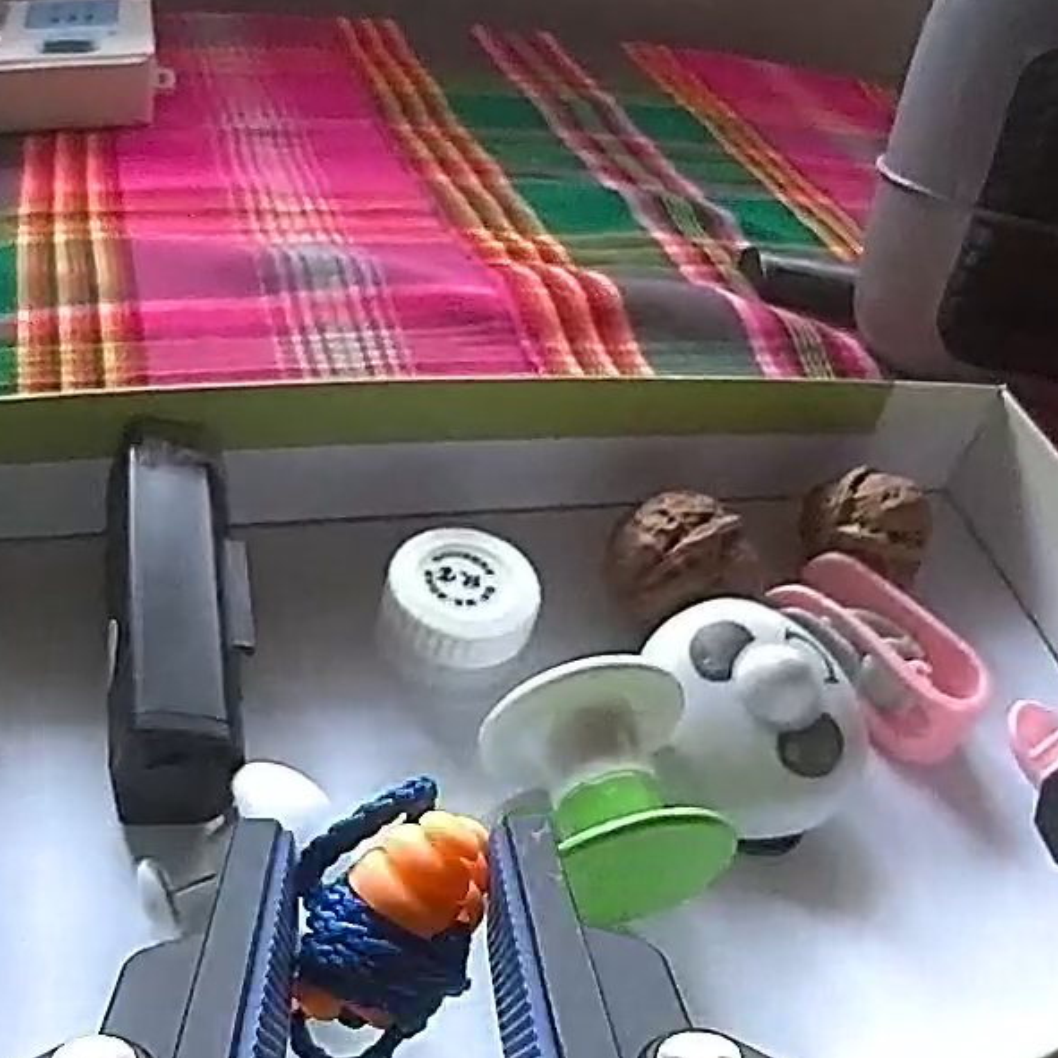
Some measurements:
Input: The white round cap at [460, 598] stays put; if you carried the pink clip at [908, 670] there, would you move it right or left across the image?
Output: Left.
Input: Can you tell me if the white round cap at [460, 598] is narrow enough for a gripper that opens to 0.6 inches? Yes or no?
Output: No.
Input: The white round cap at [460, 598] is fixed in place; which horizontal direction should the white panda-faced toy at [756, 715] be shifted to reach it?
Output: Left.
